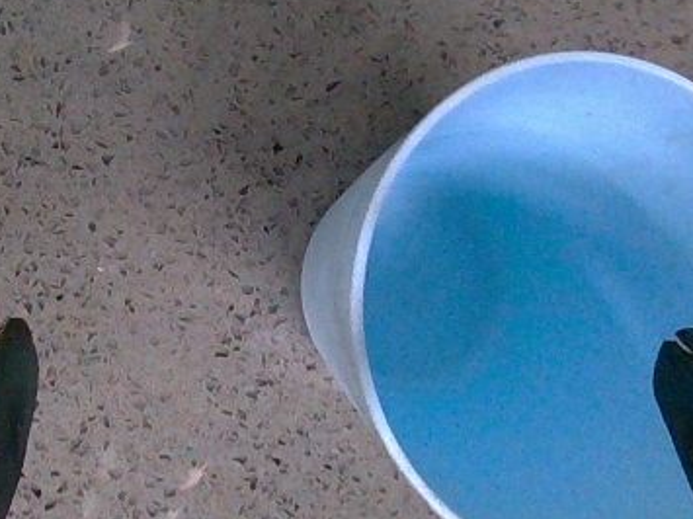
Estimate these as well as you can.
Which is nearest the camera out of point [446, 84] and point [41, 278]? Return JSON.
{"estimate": "point [41, 278]"}
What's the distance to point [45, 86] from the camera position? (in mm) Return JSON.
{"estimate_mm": 174}
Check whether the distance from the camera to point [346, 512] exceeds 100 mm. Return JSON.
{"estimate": true}
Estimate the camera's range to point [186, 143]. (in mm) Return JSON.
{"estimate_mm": 183}
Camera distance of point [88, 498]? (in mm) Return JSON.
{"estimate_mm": 174}
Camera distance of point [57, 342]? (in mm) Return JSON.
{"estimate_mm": 173}
